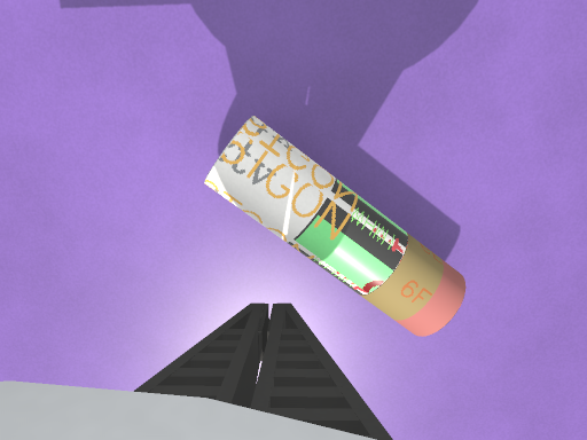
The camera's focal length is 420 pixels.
Image up/down needed from the gripper axis for the battery = up
end effector lateral offset to the battery = 16 mm right
hand-cam up/down offset from the tool axis to the spot at 578,416 = 47 mm down
the spot at 190,1 offset from fingertips along pointing direction = 18 mm
fingertip plane to the spot at 578,416 = 28 mm
the spot at 26,152 fingertip range = 82 mm
lateral correction for the spot at 578,416 = right
